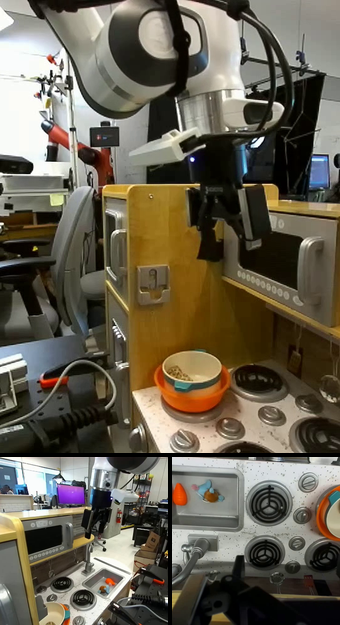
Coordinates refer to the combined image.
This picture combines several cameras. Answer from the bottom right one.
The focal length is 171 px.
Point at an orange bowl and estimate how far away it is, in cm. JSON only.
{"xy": [322, 522], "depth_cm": 46.4}
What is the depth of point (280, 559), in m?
0.574
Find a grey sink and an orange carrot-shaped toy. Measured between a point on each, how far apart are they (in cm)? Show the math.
Grey sink: pixel (241, 499), depth ≈ 49.5 cm
Orange carrot-shaped toy: pixel (180, 495), depth ≈ 54.0 cm
Difference across the image ≈ 20.1 cm
Depth difference = 54.0 − 49.5 = 4.5 cm
Straight-line distance = √(difference across the image² + depth difference²) = √(20.1² + 4.5²) = 20.6 cm
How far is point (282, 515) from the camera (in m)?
0.502
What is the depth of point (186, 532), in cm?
54.6
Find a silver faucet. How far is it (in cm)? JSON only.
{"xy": [199, 550], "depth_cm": 48.9}
